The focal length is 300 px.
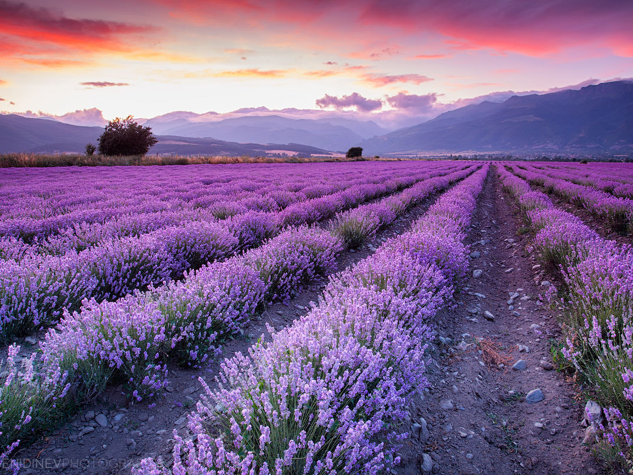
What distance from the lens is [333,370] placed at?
62.6 inches

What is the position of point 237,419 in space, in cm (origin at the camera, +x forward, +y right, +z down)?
(165, -43, 99)

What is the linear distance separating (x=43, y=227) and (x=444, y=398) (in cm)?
629

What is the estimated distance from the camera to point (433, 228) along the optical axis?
5086mm

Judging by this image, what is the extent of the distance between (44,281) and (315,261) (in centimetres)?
290

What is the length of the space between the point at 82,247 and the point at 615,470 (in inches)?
227

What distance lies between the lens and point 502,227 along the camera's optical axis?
8.40 metres

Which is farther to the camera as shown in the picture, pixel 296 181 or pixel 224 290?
pixel 296 181

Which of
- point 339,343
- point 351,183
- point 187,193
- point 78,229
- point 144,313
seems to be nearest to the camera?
point 339,343

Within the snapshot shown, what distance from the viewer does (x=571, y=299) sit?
128 inches

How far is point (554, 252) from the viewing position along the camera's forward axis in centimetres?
443

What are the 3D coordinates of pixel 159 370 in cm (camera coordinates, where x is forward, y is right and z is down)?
(233, -119, 102)

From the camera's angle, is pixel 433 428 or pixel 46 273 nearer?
pixel 433 428

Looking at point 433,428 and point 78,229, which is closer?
point 433,428

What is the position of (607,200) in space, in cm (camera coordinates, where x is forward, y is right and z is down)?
(753, 755, -95)

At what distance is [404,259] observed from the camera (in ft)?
11.1

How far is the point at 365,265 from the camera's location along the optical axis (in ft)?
11.1

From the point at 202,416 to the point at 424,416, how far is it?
1.58 metres

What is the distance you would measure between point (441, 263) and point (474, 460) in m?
2.44

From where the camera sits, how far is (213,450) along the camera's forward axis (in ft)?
5.37

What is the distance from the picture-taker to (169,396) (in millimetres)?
2189

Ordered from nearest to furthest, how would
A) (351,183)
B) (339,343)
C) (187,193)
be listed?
(339,343) → (187,193) → (351,183)

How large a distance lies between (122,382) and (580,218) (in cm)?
1104
